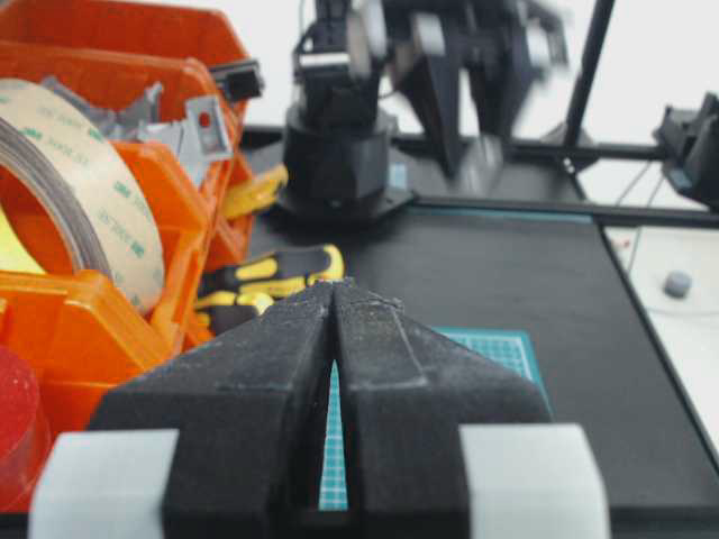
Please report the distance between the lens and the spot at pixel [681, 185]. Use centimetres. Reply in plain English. In this image, the depth of the spot at pixel [681, 185] is roughly 90.9 cm.
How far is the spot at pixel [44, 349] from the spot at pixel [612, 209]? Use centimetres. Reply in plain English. The spot at pixel [44, 349] and the spot at pixel [612, 209] are 75.3 cm apart.
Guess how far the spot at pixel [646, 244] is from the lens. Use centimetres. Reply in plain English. The spot at pixel [646, 244] is at a depth of 215.2 cm.
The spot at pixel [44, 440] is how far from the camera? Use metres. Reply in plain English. The distance from the camera to the spot at pixel [44, 440] is 0.211 m.
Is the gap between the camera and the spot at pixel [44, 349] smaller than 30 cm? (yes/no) yes
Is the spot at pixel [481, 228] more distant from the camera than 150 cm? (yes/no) no
